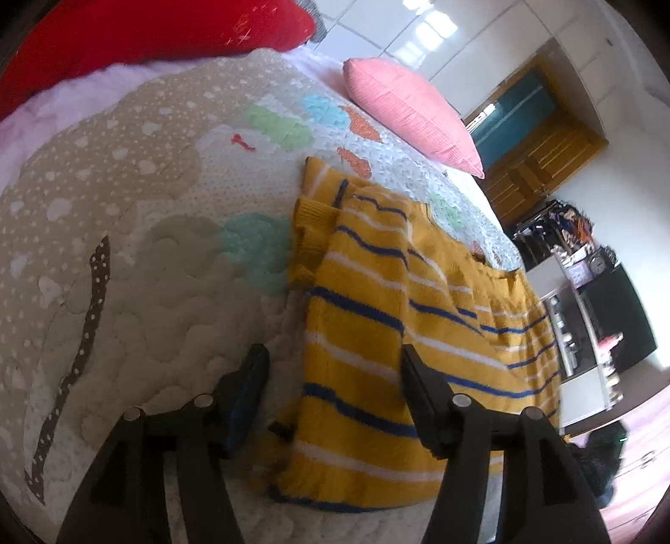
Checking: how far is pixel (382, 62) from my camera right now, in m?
0.413

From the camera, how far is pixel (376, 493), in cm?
7.6

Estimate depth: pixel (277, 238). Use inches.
6.2

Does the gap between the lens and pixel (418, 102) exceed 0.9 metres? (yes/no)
No.

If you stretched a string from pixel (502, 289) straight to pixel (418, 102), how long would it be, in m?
0.423

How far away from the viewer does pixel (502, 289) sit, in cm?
28.1

